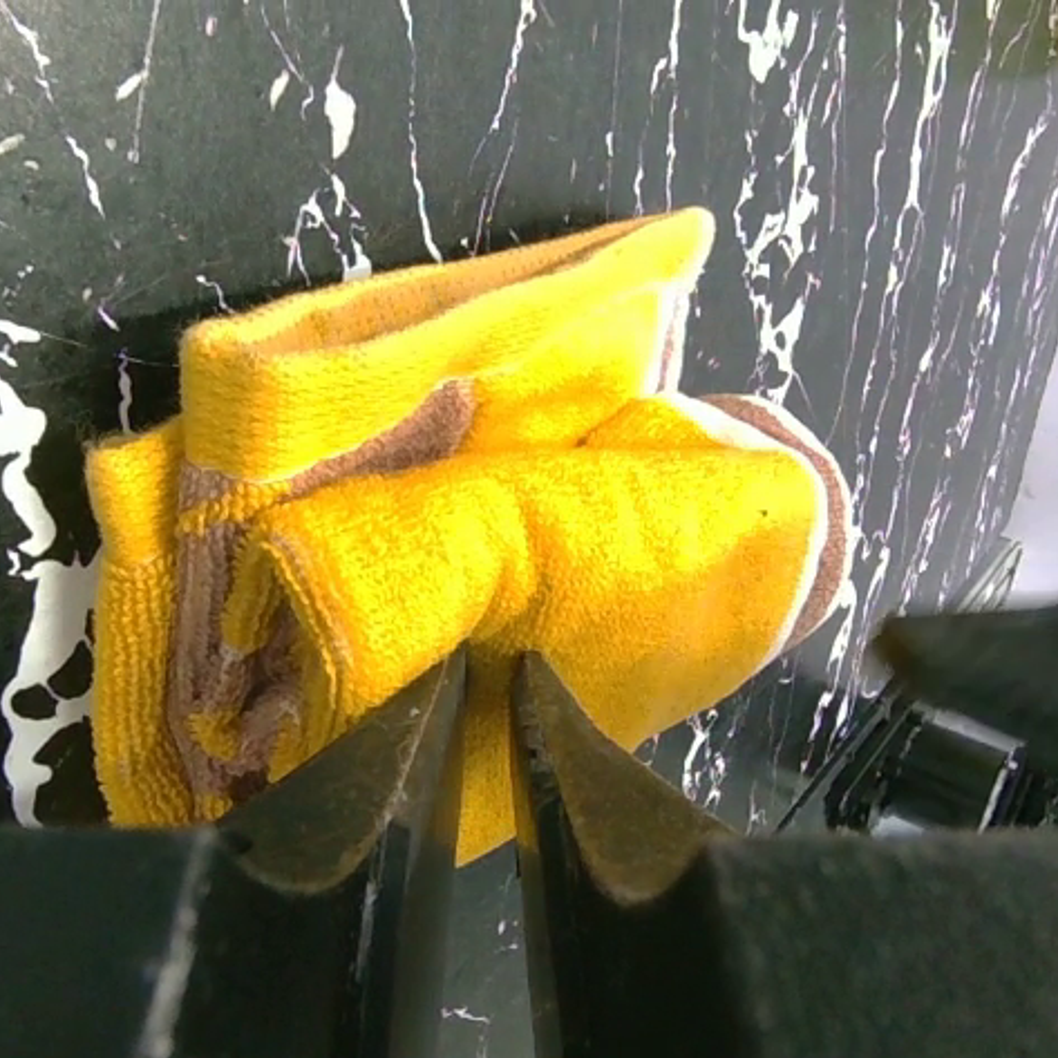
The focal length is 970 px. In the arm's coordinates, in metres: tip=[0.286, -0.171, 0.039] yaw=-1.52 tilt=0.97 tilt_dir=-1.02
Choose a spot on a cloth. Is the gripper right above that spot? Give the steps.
Cloth: pixel (435, 479)
Where the gripper would land: (353, 610)
Gap right in the picture ~ -0.008 m (as if seen from straight overhead; perspective puts the point's pixel right of the landing spot)
Gap up in the picture ~ 0.034 m
Picture right, in the arm's axes = (cos(yaw), sin(yaw)) = (cos(-1.52), sin(-1.52)) = (0.051, -0.999)
Picture up, in the arm's axes = (-sin(yaw), cos(yaw)) = (0.999, 0.051)
Move = gap right * picture right + gap up * picture up = -0.008 * (0.051, -0.999) + 0.034 * (0.999, 0.051) = (0.034, 0.010) m
Target = tip + move = (0.286, -0.171) + (0.034, 0.010) = (0.320, -0.161) m
Distance to move = sqrt(0.034**2 + 0.010**2) = 0.035 m
Lined up (within 0.02 m)? 0.035 >= 0.02, so no
